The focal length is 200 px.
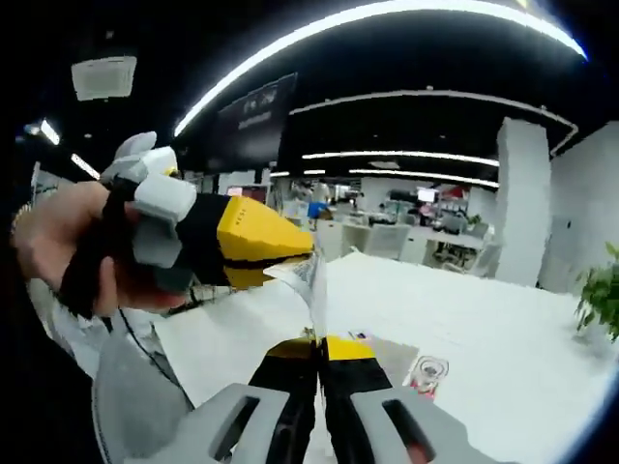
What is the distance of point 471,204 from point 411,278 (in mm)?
5481

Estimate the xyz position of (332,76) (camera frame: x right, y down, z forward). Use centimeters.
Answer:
(13.1, -220.2, 207.7)

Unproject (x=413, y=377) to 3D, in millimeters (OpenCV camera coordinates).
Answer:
(106, 159, 182)

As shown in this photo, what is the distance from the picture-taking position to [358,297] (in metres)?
0.70

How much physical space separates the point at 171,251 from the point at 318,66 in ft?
9.31

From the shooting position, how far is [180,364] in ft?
0.99

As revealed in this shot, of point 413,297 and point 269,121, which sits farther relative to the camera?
point 413,297

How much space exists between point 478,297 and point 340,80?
2888 mm

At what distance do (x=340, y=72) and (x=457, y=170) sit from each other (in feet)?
14.14

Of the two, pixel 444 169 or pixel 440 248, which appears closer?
pixel 440 248

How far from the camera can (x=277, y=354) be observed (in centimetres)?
8.5

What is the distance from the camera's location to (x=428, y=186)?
5069 millimetres

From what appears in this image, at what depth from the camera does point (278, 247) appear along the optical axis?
98 mm

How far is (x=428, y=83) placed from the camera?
1778mm

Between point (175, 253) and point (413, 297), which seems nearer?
point (175, 253)

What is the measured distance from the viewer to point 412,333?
47.9cm

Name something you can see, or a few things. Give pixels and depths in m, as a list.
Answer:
- table [484,319]: 0.486 m
- flat packet [392,353]: 0.193 m

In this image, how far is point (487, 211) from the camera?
14.261 feet
